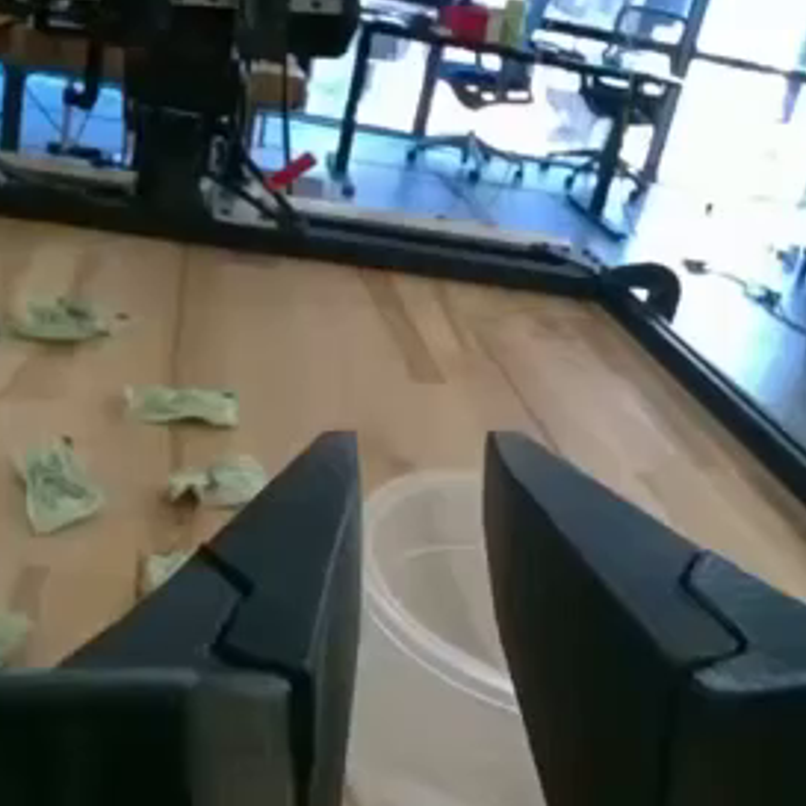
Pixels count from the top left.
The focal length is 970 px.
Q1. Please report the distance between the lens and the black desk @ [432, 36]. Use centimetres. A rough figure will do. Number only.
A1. 433

